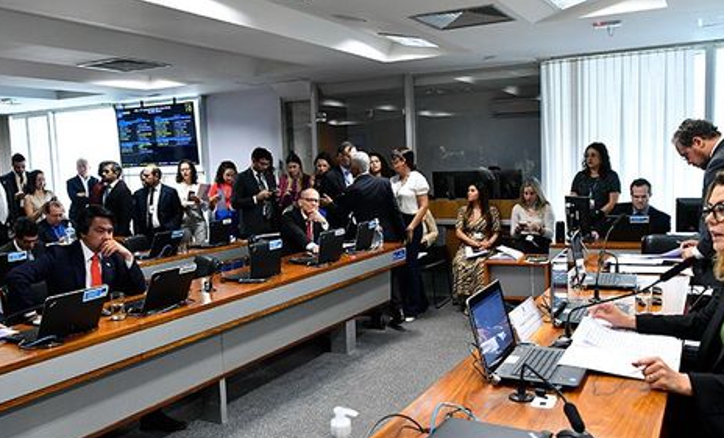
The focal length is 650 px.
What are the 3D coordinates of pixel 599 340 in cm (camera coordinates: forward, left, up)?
(226, -82, -42)

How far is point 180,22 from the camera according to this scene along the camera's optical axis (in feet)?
15.7

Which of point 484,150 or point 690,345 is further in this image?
point 484,150

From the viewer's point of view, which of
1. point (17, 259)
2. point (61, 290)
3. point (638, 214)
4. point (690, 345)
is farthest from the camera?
point (638, 214)

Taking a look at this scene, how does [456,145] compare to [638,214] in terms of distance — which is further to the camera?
[456,145]

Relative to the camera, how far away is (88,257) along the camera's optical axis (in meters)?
3.42

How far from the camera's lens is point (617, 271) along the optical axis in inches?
138

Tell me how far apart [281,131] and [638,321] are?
7238 millimetres

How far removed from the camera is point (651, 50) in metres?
6.76

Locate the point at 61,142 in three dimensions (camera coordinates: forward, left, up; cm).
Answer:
(1111, 515, 131)

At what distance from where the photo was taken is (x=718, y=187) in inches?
76.1

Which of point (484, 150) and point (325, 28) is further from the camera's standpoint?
point (484, 150)

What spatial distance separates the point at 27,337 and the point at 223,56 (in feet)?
18.0

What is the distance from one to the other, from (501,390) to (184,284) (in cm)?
187

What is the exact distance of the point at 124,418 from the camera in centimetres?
292

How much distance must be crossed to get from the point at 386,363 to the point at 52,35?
3.92 metres

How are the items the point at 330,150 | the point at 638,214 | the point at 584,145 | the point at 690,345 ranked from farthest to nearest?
the point at 330,150
the point at 584,145
the point at 638,214
the point at 690,345

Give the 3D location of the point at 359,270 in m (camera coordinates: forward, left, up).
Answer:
(4.79, 0.02, -0.38)

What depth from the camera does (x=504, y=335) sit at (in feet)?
7.00

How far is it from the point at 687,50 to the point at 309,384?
513 cm

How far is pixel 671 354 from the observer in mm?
2109

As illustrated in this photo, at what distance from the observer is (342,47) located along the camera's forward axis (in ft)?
20.7

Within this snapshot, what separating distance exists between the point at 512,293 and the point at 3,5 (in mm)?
4185
